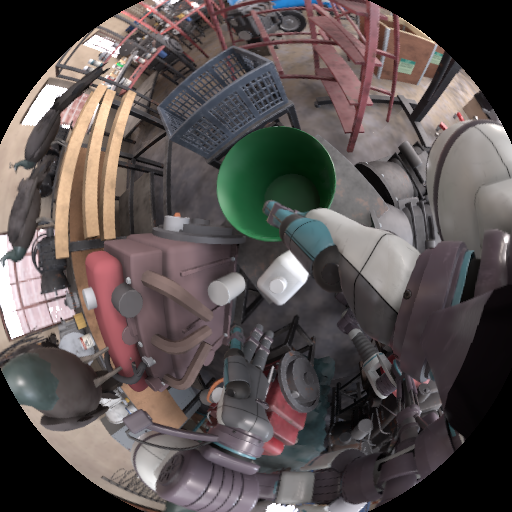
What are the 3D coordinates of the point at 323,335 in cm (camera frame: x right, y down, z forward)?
(62.0, 73.0, 134.3)

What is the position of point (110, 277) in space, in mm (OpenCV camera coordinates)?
(-331, 49, 280)

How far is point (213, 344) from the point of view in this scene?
0.676m

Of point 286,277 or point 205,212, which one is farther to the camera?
point 205,212

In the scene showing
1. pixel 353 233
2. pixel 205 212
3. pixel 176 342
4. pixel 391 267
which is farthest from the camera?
pixel 205 212

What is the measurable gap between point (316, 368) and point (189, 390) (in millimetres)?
2507

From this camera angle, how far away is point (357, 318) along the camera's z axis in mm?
72

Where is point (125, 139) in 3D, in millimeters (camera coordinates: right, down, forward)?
(-2274, -2030, 1793)

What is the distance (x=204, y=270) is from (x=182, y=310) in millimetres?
150

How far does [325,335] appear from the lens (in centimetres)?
133.7

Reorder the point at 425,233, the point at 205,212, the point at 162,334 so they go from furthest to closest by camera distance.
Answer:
the point at 205,212 → the point at 425,233 → the point at 162,334

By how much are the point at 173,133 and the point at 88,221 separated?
1.937ft

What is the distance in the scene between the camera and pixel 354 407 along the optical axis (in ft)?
2.751

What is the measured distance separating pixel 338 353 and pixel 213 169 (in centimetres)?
220.8

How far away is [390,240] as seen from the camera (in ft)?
0.201

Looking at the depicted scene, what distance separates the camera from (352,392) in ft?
3.765

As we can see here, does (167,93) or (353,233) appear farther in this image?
(167,93)

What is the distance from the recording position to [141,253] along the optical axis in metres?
0.329

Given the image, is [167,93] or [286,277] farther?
[167,93]

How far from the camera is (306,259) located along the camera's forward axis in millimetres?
104

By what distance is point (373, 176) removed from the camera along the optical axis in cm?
58.7

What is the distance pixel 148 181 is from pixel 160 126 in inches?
28.87

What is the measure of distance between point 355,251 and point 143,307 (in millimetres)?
454
